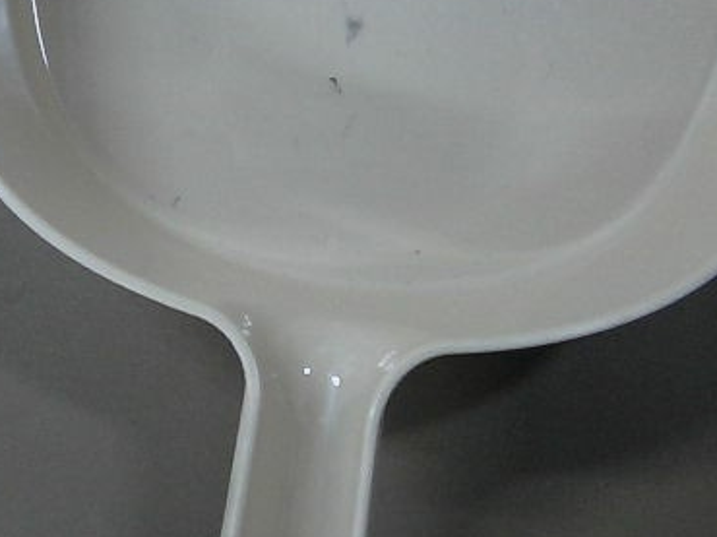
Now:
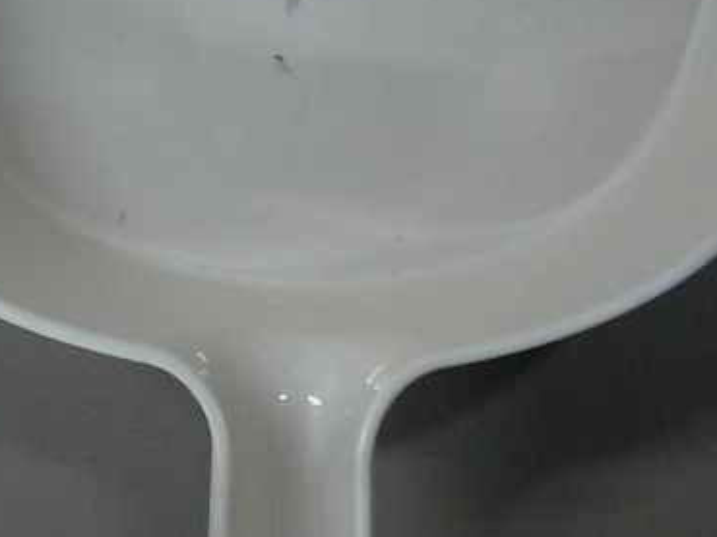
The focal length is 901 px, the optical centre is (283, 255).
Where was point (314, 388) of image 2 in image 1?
[334, 365]
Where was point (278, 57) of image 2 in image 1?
[333, 79]
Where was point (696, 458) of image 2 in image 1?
[656, 483]
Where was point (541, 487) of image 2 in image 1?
[516, 491]
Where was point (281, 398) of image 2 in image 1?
[306, 370]
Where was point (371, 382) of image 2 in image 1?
[383, 365]
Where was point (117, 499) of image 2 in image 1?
[135, 451]
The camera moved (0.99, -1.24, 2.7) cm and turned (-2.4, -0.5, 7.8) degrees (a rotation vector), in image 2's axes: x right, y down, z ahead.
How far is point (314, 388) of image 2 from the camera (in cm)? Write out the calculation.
In image 1: (334, 365)
Lens distortion: small
Corrected for the turn = (334, 365) rotated by (2.4, 0.5, -7.8) degrees = (353, 319)
Parallax in y = 319 − 388 = -69 px
Pixels from centre = 319 − 255 = 64 px
Depth = (focal length × move down − pixels from centre × move ahead) ÷ parallax = (901 × (-1.24) − 64 × 2.7) ÷ (-69) = (-1117.24 − 172.8) ÷ (-69) = -1290.04 ÷ (-69) = 18.7 cm
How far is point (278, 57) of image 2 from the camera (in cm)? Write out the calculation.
In image 1: (333, 79)
Lens distortion: small
Corrected for the turn = (333, 79) rotated by (2.4, 0.5, -7.8) degrees = (314, 34)
Parallax in x = 314 − 278 = 36 px
Pixels from centre = 314 − 283 = 31 px
Depth = (focal length × move right − pixels from centre × move ahead) ÷ parallax = (901 × 0.99 − 31 × 2.7) ÷ 36 = (891.99 − 83.7) ÷ 36 = 808.29 ÷ 36 = 22.5 cm
